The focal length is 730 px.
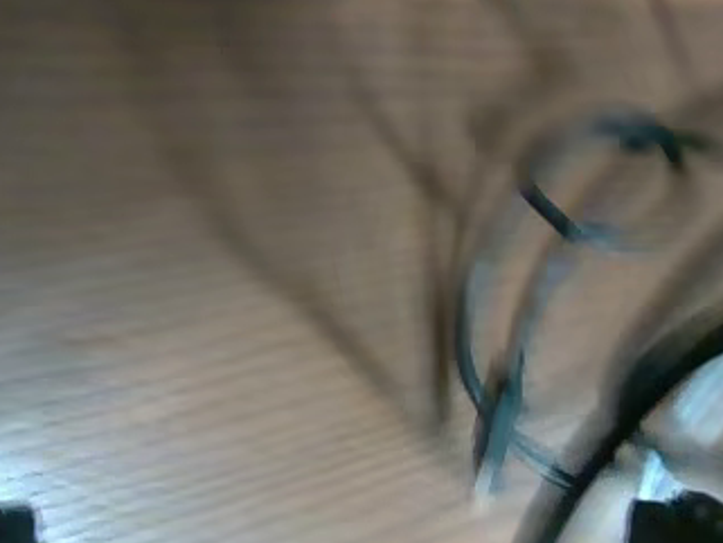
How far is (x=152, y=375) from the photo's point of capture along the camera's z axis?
16.6 centimetres

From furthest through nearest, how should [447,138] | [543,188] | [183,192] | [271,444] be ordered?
[543,188], [447,138], [271,444], [183,192]

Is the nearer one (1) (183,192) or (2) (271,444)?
(1) (183,192)

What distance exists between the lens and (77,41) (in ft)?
0.488

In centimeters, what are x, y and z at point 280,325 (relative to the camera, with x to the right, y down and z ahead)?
(-2.1, 1.4, 18.5)

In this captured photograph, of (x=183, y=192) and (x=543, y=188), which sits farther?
(x=543, y=188)

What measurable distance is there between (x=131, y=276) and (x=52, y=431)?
37 millimetres

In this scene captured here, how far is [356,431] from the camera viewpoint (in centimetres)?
20.3

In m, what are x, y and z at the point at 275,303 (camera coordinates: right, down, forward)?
(-0.022, 0.008, 0.183)

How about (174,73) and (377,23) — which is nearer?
(174,73)

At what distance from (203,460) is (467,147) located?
0.375ft

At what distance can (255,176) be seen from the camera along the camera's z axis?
17.6cm

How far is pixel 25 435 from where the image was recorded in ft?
0.495

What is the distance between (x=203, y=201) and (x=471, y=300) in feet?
0.303

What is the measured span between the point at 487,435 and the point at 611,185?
0.097 meters

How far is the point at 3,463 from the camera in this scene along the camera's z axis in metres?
0.149

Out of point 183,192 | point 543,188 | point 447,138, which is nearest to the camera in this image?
point 183,192

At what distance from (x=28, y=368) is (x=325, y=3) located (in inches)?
4.36

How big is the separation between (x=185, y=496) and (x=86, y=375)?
0.132 feet

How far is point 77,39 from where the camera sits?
0.149 meters

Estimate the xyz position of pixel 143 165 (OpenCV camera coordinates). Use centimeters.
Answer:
(-4.8, -2.3, 15.9)

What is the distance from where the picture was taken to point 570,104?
0.788 ft

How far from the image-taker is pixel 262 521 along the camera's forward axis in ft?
0.618
